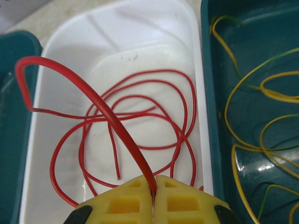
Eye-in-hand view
The picture puts the teal tub at (207, 69) at a depth of one hundred thirty-six millimetres.
From the camera's viewpoint, the closer of the point at (202, 94) and the white tub at (116, 26) is the point at (202, 94).
The depth of the point at (258, 46) is one hundred eighty-seven millimetres.
Of the point at (144, 81) and the point at (285, 127), the lower depth value goes to the point at (285, 127).
As far as I can tell, the point at (105, 31) is two hundred thirteen millimetres from the camera.
